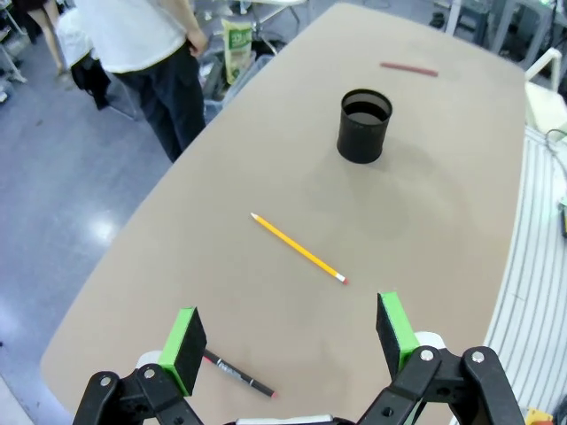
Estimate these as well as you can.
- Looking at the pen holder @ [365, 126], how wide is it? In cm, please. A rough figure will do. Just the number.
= 7
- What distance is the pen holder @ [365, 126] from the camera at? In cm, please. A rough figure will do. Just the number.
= 46
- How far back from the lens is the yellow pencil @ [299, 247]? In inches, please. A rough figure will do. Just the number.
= 19
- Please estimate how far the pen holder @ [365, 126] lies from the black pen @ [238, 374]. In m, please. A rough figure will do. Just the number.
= 0.40
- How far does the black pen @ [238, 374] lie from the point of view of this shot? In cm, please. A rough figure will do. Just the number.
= 39
